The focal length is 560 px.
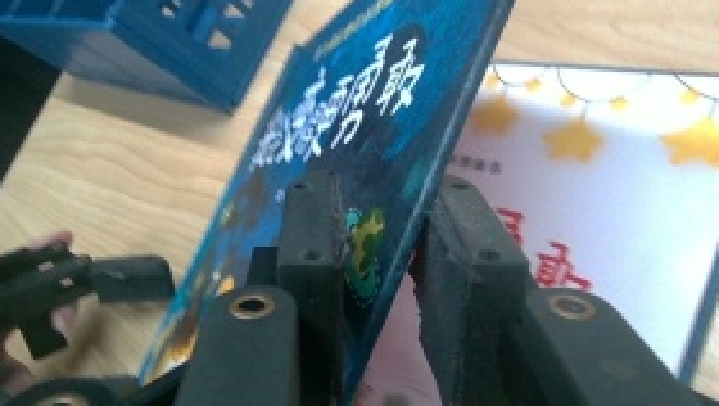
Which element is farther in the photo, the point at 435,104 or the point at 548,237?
the point at 548,237

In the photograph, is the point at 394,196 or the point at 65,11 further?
the point at 65,11

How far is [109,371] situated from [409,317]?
0.611 ft

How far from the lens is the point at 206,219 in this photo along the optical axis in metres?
0.303

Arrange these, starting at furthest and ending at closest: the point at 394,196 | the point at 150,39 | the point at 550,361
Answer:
the point at 150,39
the point at 394,196
the point at 550,361

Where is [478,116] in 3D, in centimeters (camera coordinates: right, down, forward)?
(4.8, -3.5, 22.9)

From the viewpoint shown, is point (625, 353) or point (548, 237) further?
point (548, 237)

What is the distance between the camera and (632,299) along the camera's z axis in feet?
0.567

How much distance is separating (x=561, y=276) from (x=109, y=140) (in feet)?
1.114

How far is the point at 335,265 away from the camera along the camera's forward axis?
77mm

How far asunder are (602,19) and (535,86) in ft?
0.114

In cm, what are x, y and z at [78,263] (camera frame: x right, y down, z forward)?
(-14.1, 3.0, 27.3)

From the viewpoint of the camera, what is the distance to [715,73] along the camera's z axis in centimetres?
18.4

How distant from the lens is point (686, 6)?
0.198m

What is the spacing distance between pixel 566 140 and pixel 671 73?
1.56 inches

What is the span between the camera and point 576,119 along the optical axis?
205 mm

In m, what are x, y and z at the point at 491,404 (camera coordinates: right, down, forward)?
(0.019, 0.029, 0.081)

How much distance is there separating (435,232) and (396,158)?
0.026 m

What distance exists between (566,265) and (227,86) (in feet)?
0.697

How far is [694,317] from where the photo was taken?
0.533 feet

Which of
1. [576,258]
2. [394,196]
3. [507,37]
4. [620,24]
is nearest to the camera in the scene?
[394,196]

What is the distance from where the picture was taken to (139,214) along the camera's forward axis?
34.2 cm

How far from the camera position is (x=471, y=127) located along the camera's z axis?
0.753 ft
